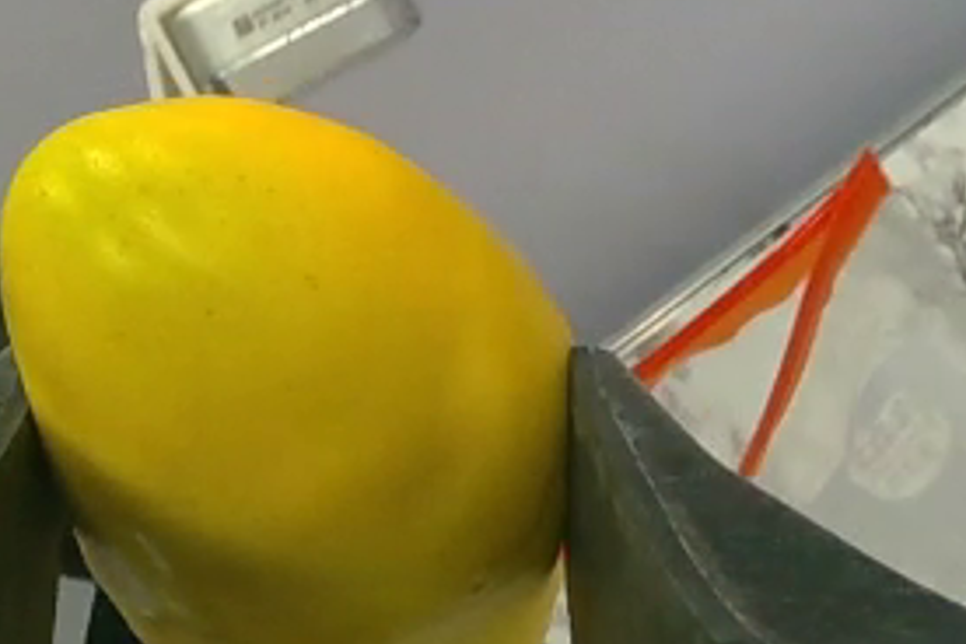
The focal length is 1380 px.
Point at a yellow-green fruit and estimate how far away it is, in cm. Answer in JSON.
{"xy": [292, 369], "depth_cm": 11.5}
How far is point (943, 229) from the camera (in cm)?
60.4
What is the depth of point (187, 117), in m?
0.121
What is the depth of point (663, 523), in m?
0.097
